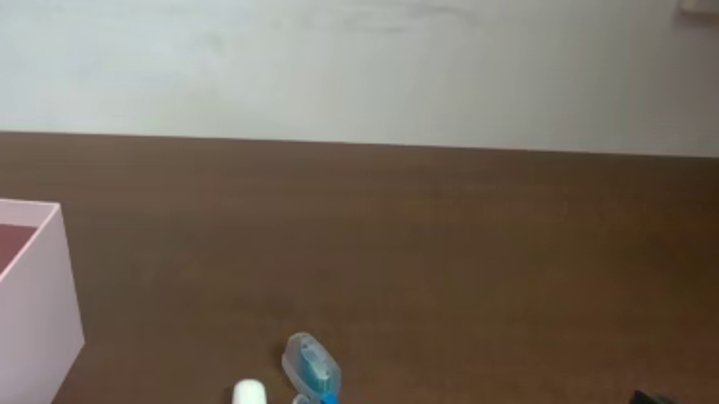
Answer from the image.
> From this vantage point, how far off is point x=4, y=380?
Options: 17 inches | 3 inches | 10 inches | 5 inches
10 inches
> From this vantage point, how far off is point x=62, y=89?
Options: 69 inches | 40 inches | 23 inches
23 inches
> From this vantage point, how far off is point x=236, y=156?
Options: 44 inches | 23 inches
23 inches
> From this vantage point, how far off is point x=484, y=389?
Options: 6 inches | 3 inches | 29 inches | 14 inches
14 inches
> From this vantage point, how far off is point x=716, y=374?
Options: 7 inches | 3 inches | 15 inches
15 inches
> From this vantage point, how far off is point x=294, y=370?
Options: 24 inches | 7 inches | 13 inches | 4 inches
13 inches
